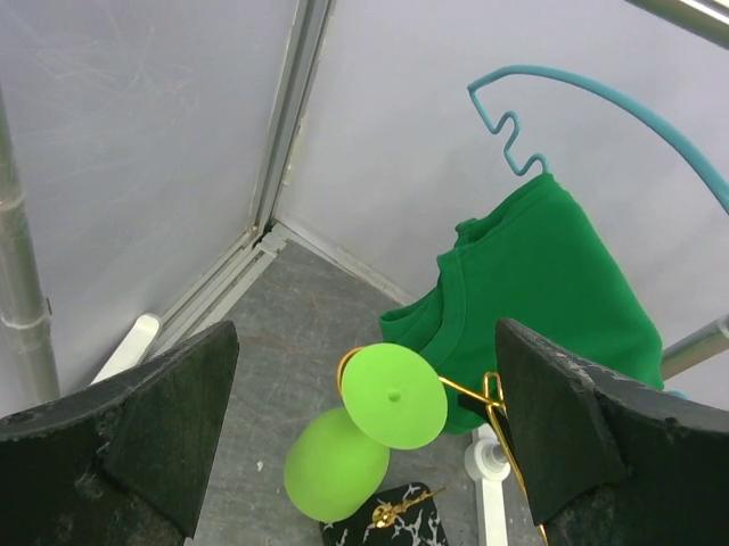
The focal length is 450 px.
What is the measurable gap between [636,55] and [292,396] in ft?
1.750

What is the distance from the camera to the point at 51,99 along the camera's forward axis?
280mm

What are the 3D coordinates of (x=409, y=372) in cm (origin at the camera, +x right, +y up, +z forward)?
(2.6, -7.0, 31.0)

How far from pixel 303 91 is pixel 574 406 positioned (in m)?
0.573

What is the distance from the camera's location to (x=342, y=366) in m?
0.299

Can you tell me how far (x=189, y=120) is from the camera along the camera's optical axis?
0.432m

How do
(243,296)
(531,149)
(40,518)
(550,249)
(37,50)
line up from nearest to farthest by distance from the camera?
(40,518) → (37,50) → (550,249) → (531,149) → (243,296)

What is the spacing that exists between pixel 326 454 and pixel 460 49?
430 mm

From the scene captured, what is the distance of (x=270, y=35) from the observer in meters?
0.485

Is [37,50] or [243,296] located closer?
[37,50]

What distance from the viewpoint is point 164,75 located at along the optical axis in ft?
1.195

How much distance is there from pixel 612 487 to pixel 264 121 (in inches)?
23.51

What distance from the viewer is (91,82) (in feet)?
0.985

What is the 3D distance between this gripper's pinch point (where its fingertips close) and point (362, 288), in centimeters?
57.8

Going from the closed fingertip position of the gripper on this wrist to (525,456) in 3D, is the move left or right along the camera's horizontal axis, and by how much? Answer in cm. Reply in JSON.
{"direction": "right", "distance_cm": 4.4}

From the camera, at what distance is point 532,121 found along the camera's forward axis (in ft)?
1.620

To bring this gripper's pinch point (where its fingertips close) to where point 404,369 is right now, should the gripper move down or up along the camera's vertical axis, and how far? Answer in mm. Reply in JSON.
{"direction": "down", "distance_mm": 48}

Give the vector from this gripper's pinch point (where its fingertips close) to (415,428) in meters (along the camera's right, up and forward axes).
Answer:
(0.030, -0.080, 0.133)

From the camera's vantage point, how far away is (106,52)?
0.299m

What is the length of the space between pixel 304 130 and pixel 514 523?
0.604 metres

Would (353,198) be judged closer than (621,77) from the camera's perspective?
No

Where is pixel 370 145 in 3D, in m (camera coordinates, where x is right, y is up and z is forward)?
(-0.001, 0.173, 0.604)

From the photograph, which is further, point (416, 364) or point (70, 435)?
point (416, 364)

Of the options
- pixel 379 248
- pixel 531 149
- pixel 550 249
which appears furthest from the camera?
pixel 379 248

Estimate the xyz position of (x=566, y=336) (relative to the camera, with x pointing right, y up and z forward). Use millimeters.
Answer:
(138, -45, 313)

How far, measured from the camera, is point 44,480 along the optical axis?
6.1 centimetres

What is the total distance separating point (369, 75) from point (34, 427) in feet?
1.800
